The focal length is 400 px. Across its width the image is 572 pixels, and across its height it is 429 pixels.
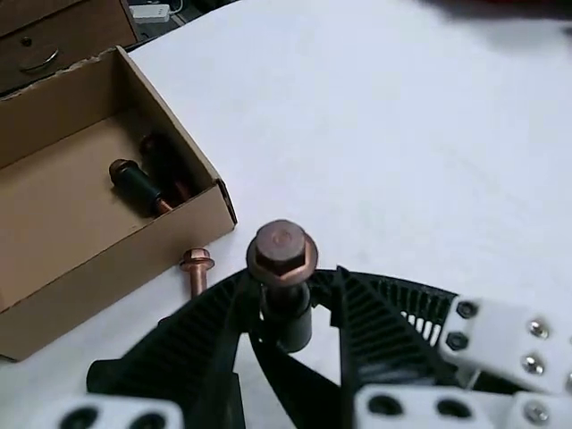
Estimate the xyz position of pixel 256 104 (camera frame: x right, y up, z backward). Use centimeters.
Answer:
(-2.6, 9.3, -33.9)

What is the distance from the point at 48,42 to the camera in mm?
1073

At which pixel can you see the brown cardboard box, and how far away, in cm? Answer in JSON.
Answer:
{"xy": [117, 278], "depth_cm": 23.5}

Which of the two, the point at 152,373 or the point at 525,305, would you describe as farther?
the point at 525,305

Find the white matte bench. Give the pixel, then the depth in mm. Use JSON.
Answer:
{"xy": [402, 134], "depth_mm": 310}

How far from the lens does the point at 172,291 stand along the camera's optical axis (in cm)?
25.4

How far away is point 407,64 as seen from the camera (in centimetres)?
35.1

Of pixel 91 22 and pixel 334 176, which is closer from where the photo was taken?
pixel 334 176

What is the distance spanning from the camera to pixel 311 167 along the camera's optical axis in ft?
0.983

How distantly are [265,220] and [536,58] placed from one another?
0.272m

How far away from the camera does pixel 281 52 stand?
0.373 meters

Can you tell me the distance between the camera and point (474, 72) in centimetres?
33.9

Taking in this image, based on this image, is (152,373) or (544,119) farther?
(544,119)

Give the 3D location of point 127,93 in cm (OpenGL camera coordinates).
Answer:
(-12.9, 9.8, -32.9)

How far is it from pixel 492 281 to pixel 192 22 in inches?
13.95

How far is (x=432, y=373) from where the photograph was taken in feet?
0.267

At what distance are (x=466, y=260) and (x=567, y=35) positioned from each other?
254 mm

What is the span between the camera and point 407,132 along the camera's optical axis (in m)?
0.310

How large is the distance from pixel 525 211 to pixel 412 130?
9.8 centimetres
